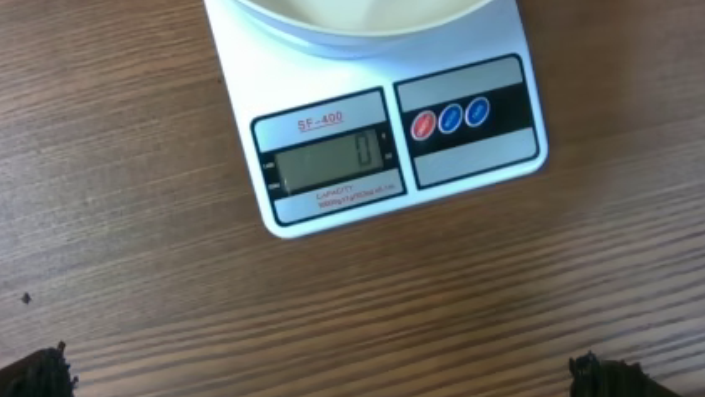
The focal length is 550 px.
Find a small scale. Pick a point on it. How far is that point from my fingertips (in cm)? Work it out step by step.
Where the fingertips would meet: pixel (331, 384), depth ≈ 9.5 cm
Small scale: pixel (399, 126), depth ≈ 27.2 cm
Ahead = object depth − fingertip depth = 27.2 − 9.5 = 17.7 cm
Right of the fingertips ≈ 3.2 cm
Down from the fingertips ≈ -6.6 cm
Straight-line distance = √(ahead² + right² + down²) = √(17.7² + 3.2² + (-6.6)²) = 19.2 cm
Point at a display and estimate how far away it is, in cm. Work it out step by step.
Position in the image: (322, 163)
Opposite edges: (281, 174), (379, 147)
Size in the image = √((379 − 281)² + (174 − 147)²) = 102 px
Actual size ≈ 5.1 cm
Distance from the camera = focal length × actual size ÷ size in the image = 550 × 5.1 ÷ 102 = 27.5 cm
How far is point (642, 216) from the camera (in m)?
0.30
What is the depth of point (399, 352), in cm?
29.1
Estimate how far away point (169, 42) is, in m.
0.28
